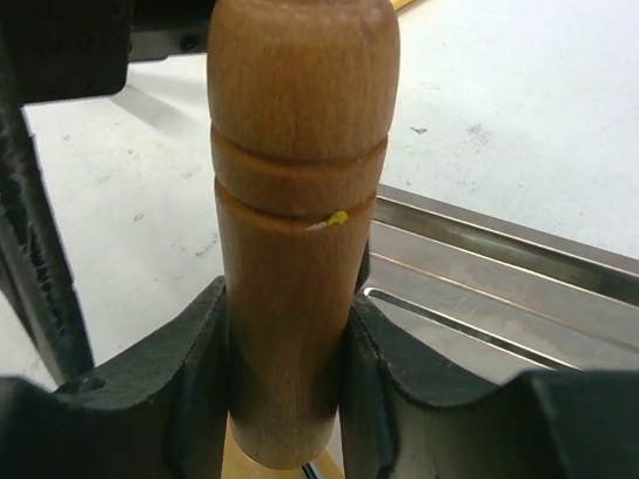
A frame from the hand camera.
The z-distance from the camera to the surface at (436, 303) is 26.0 cm.
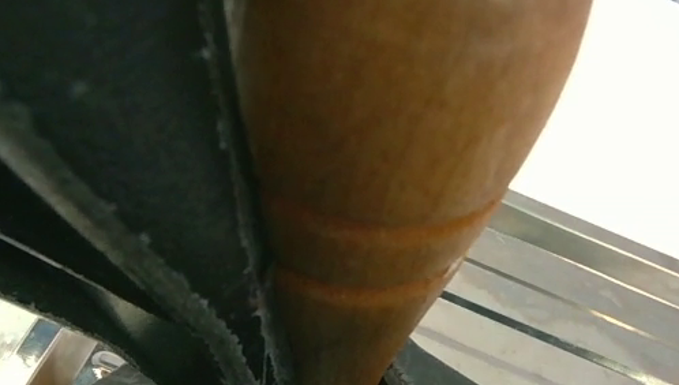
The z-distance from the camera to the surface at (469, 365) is 23.9 cm.
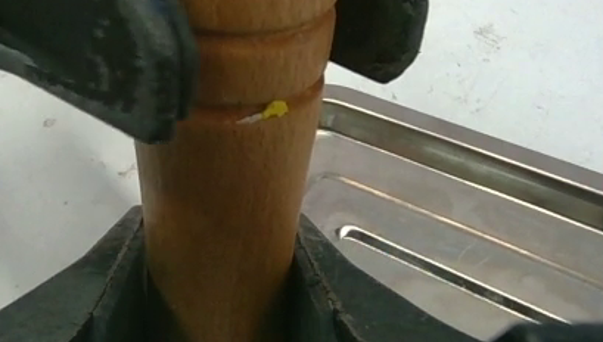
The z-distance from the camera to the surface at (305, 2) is 7.6 cm.
